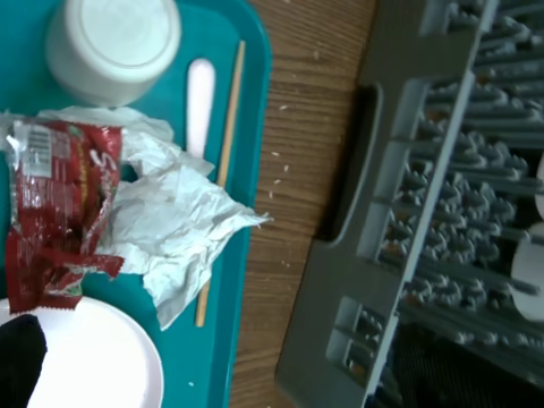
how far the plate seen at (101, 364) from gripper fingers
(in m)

About 0.232 m.

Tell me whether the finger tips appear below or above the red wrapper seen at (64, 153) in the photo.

Below.

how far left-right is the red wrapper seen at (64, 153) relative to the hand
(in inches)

Left by 3.7 in.

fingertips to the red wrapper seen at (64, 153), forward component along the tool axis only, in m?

About 0.140 m.

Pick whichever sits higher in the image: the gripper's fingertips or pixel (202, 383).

The gripper's fingertips.

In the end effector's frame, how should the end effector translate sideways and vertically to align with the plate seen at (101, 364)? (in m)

Left by 0.093 m and down by 0.166 m.

